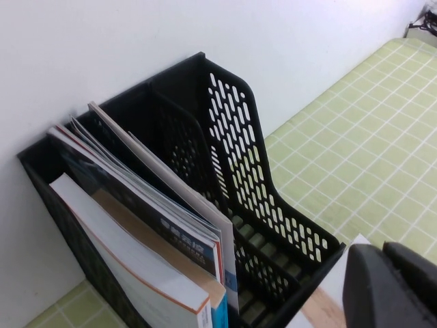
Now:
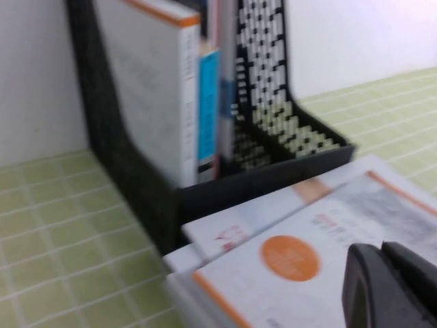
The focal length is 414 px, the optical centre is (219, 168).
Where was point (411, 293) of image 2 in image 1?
on the gripper
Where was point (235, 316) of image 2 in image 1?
out of view
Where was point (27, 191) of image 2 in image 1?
out of view
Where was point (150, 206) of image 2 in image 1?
out of view
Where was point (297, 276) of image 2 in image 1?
out of view
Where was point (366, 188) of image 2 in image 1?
hidden
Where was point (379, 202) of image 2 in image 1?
hidden
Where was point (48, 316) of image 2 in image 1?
out of view
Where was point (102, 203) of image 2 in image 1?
out of view
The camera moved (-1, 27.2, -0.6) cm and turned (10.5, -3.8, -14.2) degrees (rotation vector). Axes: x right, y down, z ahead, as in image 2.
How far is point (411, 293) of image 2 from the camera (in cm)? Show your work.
Same point in image 1: it moves with the camera, so can't triangulate
Estimated depth ≈ 8.7 cm
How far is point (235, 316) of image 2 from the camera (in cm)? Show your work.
Same point in image 1: out of view, so can't triangulate
Estimated depth ≈ 31.9 cm
